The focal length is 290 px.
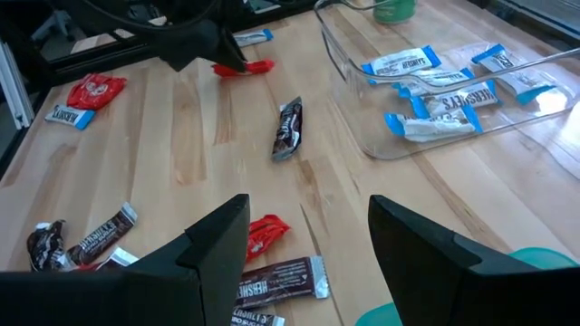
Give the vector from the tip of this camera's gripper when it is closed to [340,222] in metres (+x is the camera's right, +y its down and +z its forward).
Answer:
(0.035, 0.035, 0.149)

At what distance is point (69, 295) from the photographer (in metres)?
0.033

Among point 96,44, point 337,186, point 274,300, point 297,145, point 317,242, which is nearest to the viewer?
point 274,300

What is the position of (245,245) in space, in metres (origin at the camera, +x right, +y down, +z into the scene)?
(-0.014, 0.028, 0.097)

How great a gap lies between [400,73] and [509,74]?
0.113 m

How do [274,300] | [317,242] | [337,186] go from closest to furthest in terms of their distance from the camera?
[274,300], [317,242], [337,186]

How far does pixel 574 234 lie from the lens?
21.8 centimetres

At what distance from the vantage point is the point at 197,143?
35.9 cm

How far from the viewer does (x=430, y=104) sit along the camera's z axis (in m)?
0.312

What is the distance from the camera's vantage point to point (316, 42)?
0.465 metres

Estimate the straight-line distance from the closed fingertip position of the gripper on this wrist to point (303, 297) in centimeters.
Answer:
14.1

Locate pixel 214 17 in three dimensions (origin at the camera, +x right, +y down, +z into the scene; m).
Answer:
(-0.092, -0.179, 0.363)

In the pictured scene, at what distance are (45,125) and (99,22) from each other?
0.274m

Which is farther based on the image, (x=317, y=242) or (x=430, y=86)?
(x=430, y=86)

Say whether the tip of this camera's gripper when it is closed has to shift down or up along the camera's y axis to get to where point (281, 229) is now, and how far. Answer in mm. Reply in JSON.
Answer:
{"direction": "down", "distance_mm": 40}

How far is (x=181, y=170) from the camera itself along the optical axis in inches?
13.13

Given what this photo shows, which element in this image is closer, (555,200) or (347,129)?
(555,200)

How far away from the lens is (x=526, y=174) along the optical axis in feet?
0.839

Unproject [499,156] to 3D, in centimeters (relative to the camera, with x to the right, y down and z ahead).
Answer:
(19.7, -0.5, 27.3)

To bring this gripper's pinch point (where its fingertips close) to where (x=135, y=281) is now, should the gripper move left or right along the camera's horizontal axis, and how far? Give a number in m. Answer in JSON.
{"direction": "left", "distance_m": 0.030}

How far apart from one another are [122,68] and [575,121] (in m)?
0.641

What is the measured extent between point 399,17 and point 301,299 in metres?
0.425

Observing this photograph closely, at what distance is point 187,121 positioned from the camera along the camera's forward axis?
39.1 cm

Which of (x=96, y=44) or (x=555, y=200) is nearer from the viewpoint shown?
(x=555, y=200)

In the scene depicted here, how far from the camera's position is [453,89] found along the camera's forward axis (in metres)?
0.317

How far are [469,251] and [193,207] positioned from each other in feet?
0.882

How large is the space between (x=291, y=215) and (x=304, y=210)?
13 millimetres
